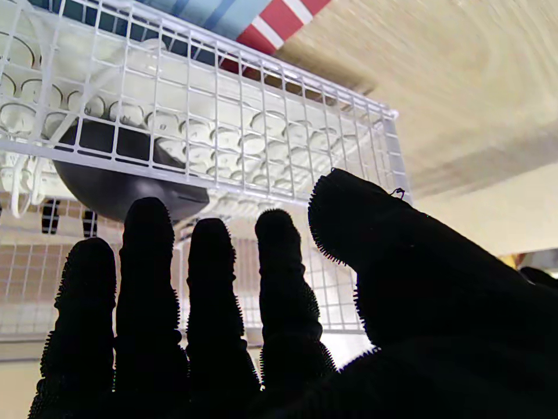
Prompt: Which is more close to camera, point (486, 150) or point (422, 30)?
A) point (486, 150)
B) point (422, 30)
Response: B)

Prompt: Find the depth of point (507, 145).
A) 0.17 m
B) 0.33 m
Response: B)

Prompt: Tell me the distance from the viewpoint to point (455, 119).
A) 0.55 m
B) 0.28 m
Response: B)

